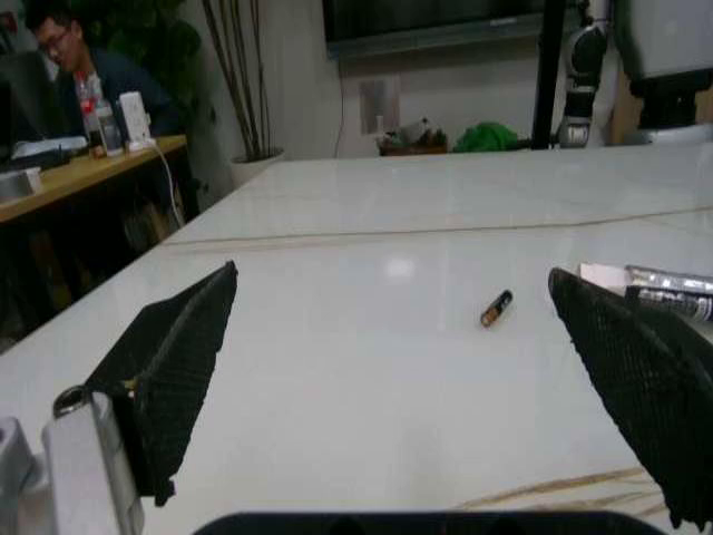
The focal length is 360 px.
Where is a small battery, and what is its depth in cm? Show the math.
Location: (501, 303)
Opposite edges: (482, 324), (511, 293)
Size in the image = √((511 − 482)² + (324 − 293)²) = 42 px
Real size ≈ 3.5 cm
Depth = focal length × real size / size in the image = 360 × 3.5 / 42 = 30.0 cm
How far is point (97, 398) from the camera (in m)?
0.068
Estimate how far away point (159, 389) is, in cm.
7.5
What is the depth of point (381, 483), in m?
0.202
